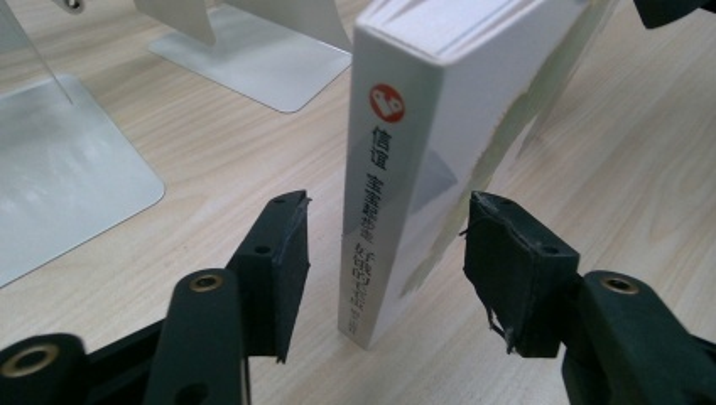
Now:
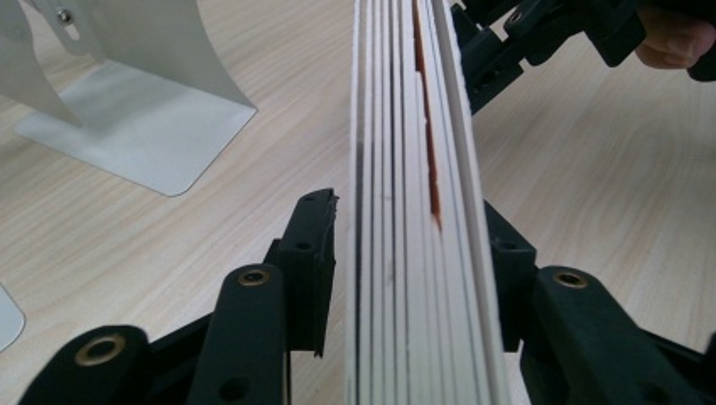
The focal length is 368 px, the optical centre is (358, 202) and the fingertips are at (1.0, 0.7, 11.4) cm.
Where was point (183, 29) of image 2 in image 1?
out of view
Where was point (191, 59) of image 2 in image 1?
[307, 9]
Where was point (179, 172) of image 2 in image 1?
[291, 96]
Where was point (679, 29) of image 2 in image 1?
out of view
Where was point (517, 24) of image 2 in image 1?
out of view
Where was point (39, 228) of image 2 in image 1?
[173, 123]
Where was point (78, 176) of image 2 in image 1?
[203, 88]
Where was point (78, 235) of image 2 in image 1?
[205, 132]
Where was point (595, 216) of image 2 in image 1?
[676, 179]
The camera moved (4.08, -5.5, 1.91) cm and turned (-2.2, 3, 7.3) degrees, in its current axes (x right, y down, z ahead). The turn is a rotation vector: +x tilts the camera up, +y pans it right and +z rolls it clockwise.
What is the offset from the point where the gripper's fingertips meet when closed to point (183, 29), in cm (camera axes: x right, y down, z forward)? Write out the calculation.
Same point in image 1: out of view, so can't triangulate
Estimated depth ≈ 22.4 cm
Right of the camera ≈ -10.8 cm
Down from the camera ≈ -10.7 cm
Offset = (right, down, depth) - fingertips = (-10.8, -10.7, 22.4) - (1.0, 0.7, 11.4) = (-11.8, -11.4, 11.0) cm
If I closed now, would that point be between the fingertips? no
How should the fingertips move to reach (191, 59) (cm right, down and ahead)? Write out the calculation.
Same point in image 1: (307, 9)
Lens distortion: small
Without the rotation = (307, 9) rotated by (2.2, -3, -7.3) degrees = (260, -2)
Disparity in x = 260 - 191 = 69 px
Pixels from centre = 260 - 358 = -98 px
Depth = (focal length · move right - pixels from centre · move ahead) / disparity = (368 · 4.08 - (-98) · 1.91) / 69 = (1501.44 - (-187.18)) / 69 = 1688.62 / 69 = 24.5 cm
Right of the camera = (x - centre x) · depth / focal length = (191 - 358) · 24.5 / 368 = -11.1 cm
Down from the camera = (y - centre y) · depth / focal length = (59 - 202) · 24.5 / 368 = -9.5 cm
Offset = (right, down, depth) - fingertips = (-11.1, -9.5, 24.5) - (1.0, 0.7, 11.4) = (-12.1, -10.2, 13.1) cm
If I closed now, would that point be between the fingertips? no
